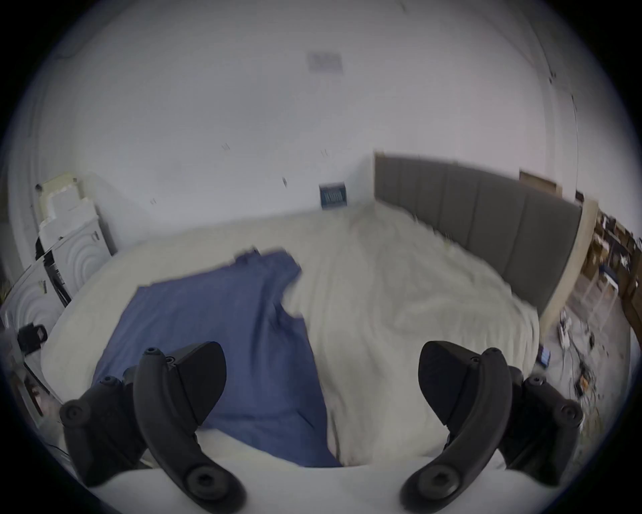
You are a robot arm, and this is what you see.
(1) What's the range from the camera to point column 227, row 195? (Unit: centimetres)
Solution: 109.2 cm from the camera.
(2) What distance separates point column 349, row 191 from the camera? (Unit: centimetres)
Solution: It's roughly 126.1 cm from the lens.
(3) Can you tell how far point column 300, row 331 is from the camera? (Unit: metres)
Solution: 0.385 m.
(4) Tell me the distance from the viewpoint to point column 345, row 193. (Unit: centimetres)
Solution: 126.2 cm or so.
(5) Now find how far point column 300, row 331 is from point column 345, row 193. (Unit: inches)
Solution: It comes to 42.8 in.
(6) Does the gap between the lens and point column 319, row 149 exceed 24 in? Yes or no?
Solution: yes
